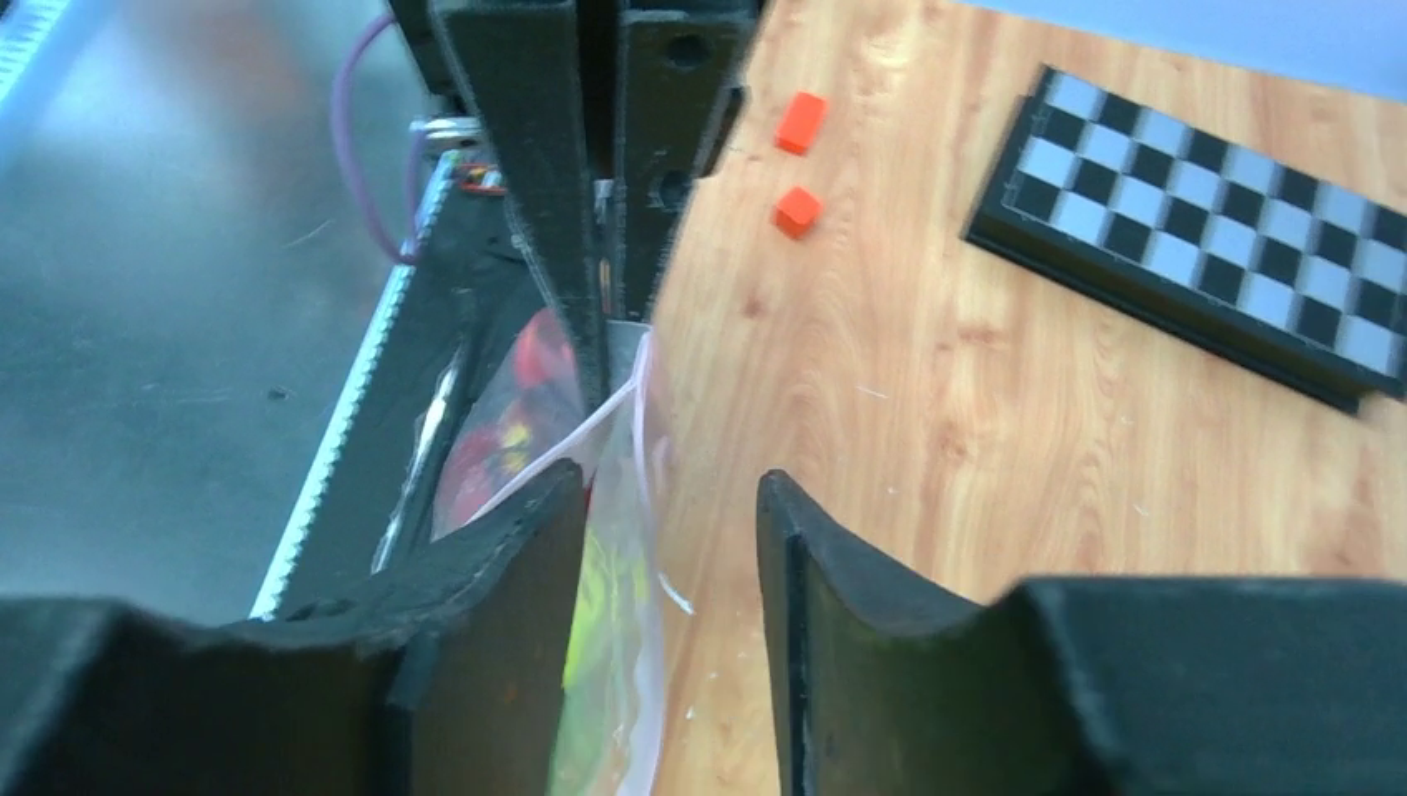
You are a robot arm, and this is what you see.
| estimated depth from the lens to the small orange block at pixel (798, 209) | 53 cm |
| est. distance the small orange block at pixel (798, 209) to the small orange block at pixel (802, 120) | 9 cm |
